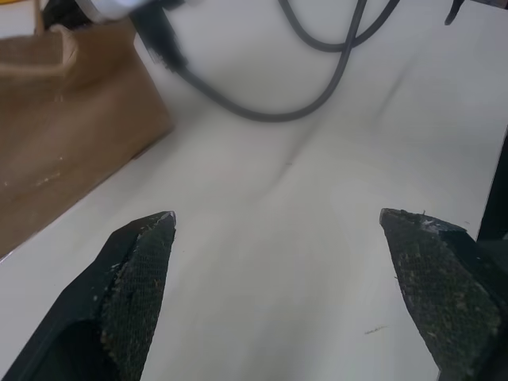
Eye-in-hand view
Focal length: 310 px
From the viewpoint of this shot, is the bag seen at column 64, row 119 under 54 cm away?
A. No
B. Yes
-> B.
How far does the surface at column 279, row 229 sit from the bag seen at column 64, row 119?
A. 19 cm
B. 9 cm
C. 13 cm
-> A.
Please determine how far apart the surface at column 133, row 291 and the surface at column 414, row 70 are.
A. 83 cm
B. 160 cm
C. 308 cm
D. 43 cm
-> D.
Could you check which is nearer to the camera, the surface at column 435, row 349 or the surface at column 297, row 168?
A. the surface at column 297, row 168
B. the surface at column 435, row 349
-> B.
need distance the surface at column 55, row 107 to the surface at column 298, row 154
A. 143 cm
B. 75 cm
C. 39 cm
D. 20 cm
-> D.
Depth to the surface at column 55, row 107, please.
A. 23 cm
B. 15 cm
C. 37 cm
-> A.
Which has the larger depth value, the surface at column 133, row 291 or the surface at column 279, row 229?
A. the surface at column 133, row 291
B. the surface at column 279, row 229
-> B.
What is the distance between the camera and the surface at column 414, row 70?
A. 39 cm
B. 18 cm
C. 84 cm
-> A.
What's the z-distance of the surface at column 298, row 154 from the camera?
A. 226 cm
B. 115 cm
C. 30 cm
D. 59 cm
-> C.
